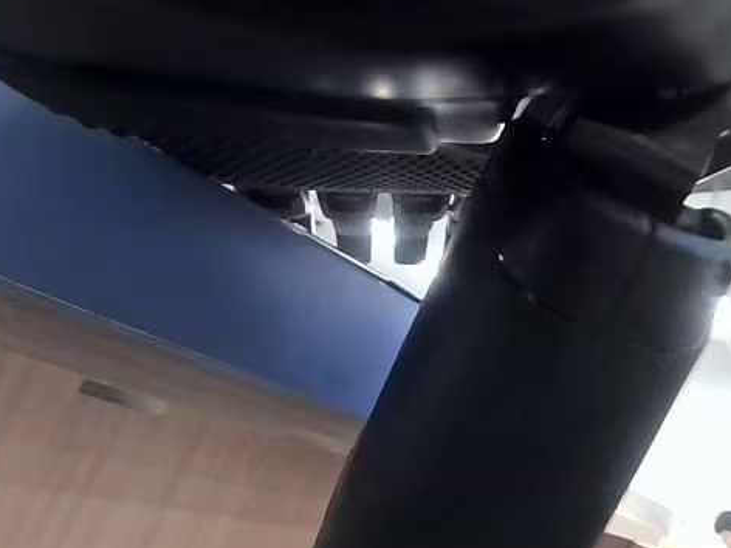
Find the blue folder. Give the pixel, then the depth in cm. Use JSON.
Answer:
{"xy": [141, 251], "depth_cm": 10.0}

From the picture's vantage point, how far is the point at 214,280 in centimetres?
10.7

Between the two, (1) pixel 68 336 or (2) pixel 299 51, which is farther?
(1) pixel 68 336

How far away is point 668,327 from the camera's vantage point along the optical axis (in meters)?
0.046

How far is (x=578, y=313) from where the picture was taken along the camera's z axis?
4.7 centimetres

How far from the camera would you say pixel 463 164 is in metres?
0.076

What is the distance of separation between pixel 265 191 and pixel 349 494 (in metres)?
0.068

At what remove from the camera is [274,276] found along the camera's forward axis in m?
0.115

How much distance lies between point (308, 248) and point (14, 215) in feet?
0.182

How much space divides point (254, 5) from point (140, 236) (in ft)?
0.223

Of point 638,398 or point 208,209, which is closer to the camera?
point 638,398

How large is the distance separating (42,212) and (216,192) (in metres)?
0.030

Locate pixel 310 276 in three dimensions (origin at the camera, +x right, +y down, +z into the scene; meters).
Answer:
(-0.014, 0.001, 0.119)

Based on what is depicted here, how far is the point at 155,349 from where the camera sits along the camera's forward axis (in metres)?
0.103

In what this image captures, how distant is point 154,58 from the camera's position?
50 millimetres

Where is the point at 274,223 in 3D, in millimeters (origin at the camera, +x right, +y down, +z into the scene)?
(-21, -11, 114)

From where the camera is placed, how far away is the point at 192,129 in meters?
0.059
